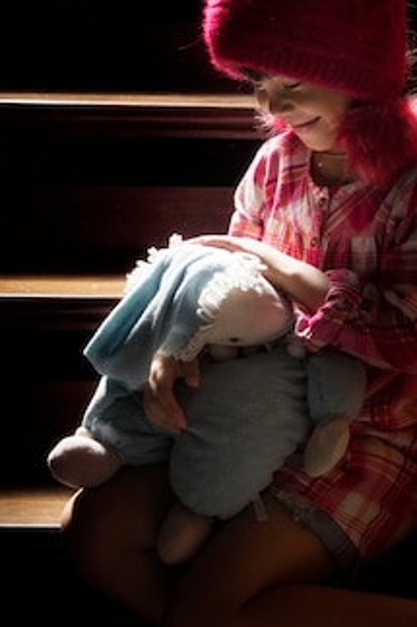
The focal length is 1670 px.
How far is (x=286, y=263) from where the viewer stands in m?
1.84

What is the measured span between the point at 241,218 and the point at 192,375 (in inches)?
11.6

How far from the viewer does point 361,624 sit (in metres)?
1.83

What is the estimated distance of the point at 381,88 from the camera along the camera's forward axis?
1823 mm

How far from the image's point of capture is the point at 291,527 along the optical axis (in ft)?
6.06

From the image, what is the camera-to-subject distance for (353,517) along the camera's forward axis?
1865 mm

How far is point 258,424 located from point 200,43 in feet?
3.07

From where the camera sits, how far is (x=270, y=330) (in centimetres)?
183

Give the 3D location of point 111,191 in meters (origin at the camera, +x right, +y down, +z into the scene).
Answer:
(-0.14, -0.18, 2.41)

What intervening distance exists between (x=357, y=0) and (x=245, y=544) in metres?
0.60

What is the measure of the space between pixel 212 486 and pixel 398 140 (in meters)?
0.43

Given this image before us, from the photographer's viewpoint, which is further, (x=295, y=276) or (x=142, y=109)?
(x=142, y=109)

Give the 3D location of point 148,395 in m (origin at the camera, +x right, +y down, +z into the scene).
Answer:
(-0.07, 0.09, 1.83)

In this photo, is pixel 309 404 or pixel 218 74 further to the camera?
pixel 218 74

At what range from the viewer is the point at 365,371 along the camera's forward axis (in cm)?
185

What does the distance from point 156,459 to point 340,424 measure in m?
0.23

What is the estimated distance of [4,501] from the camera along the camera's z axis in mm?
2106

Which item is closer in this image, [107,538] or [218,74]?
[107,538]

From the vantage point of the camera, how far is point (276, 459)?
1831mm

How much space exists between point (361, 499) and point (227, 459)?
16 cm

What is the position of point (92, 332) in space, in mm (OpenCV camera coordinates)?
(-154, 26, 2202)
